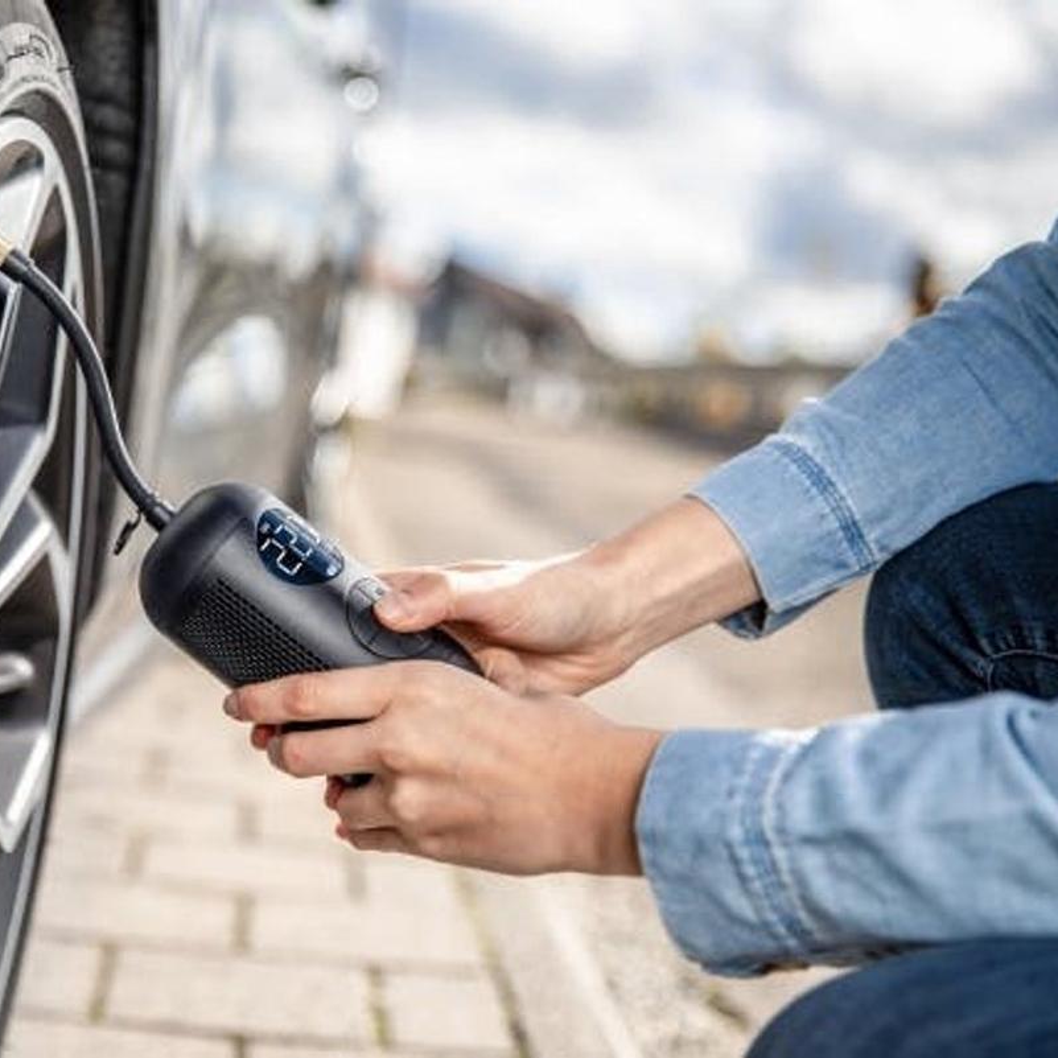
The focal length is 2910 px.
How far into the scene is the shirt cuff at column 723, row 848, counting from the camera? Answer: 1.23 m
